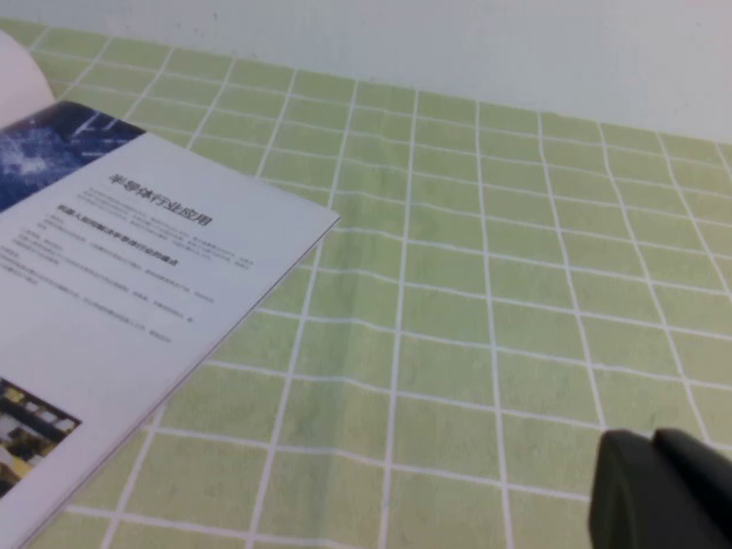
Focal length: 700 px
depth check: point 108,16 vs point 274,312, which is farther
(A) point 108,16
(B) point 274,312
(A)
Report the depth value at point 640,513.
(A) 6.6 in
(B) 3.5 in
(B)
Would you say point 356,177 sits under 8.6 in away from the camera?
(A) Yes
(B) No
(B)
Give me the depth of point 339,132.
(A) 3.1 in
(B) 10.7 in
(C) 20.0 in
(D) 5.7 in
(C)
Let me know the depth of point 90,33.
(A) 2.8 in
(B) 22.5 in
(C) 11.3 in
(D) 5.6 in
(B)
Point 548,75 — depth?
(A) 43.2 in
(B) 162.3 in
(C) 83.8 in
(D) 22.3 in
(D)
